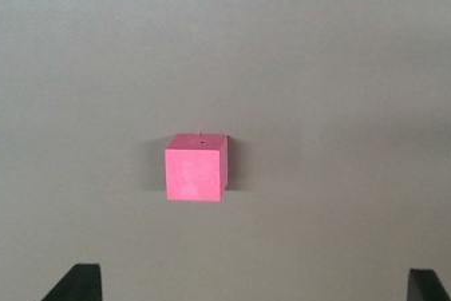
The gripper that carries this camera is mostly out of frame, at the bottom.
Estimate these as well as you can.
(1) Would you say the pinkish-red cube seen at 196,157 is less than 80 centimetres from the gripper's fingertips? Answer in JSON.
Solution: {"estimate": true}
